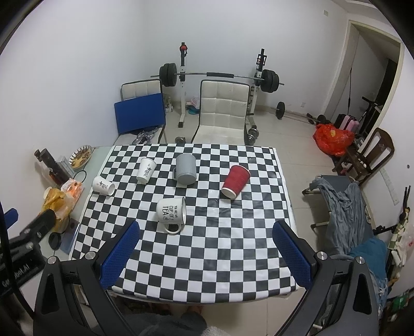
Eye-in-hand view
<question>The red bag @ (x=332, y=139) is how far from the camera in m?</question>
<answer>approximately 1.71m</answer>
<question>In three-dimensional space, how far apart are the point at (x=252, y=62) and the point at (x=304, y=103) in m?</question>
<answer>approximately 1.26m</answer>
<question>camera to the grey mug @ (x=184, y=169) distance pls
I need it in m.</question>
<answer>approximately 0.62m</answer>
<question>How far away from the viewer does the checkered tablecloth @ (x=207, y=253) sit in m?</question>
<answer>approximately 0.50m</answer>
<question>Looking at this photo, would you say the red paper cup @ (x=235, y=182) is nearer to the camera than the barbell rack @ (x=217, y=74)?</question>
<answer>yes</answer>
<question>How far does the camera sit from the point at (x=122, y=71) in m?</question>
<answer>approximately 1.18m</answer>
